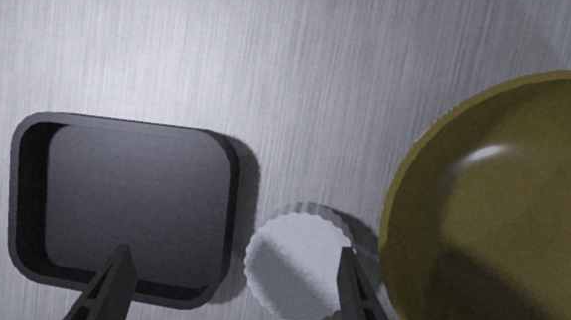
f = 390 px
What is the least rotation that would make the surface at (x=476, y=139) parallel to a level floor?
40°

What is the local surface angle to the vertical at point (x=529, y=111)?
36°

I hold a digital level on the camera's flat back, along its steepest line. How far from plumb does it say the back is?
81°

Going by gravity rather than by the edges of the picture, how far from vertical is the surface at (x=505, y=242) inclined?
90°

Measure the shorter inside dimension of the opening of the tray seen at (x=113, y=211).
0.081 m

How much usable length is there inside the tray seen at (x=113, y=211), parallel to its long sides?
0.106 m

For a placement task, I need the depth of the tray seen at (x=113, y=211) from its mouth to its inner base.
0.014 m

